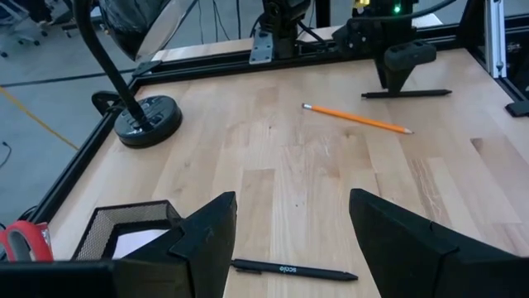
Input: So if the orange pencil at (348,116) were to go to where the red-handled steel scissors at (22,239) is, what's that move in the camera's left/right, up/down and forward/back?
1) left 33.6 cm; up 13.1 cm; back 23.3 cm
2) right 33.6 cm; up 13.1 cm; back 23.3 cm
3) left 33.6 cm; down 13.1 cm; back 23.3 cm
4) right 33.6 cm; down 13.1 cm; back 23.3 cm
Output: 3)
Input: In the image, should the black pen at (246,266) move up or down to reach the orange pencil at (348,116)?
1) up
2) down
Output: 1)
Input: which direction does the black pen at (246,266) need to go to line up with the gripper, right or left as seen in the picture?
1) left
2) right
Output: 2)
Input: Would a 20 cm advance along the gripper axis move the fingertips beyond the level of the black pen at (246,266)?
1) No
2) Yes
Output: 2)
